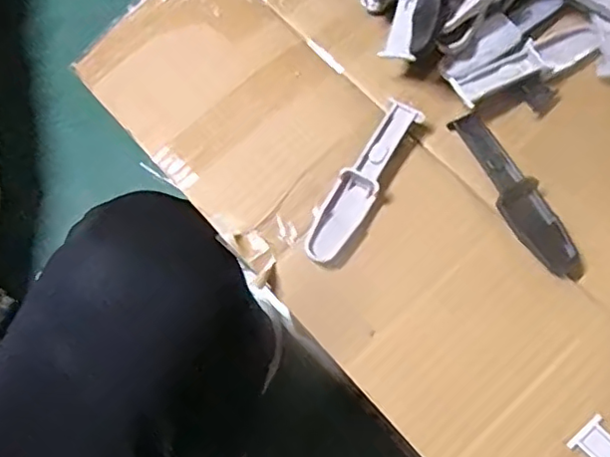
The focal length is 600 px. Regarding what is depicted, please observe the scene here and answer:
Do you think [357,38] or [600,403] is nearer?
[600,403]

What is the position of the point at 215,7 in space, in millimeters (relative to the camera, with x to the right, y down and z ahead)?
(-57, -142, 383)

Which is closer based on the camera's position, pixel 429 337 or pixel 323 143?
pixel 429 337

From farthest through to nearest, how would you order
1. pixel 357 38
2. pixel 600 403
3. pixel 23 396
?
1. pixel 357 38
2. pixel 23 396
3. pixel 600 403

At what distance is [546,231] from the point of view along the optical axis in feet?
1.050

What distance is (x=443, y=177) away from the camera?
1.110 feet

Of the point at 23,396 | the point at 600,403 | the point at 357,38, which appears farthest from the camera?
the point at 357,38

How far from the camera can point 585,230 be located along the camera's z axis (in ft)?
1.083

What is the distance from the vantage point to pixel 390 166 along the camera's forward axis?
33.7cm

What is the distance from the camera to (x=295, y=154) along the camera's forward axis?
0.344 meters

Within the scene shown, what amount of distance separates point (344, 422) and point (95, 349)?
14.4 centimetres

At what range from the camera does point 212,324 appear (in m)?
0.335

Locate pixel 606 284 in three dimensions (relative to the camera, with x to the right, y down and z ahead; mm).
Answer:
(159, 29, 318)

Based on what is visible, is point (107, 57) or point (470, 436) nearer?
point (470, 436)

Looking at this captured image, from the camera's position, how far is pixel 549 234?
0.319 meters

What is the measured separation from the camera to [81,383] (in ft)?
1.077

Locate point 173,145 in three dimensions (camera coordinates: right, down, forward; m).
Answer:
(-0.077, -0.049, 0.351)

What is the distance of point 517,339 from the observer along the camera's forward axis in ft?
1.001

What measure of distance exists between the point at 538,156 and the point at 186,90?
211 mm

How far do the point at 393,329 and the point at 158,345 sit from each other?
130 millimetres

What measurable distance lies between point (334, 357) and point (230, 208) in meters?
0.100

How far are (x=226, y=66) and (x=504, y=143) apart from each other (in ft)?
0.565

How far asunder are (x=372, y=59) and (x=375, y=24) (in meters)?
0.028
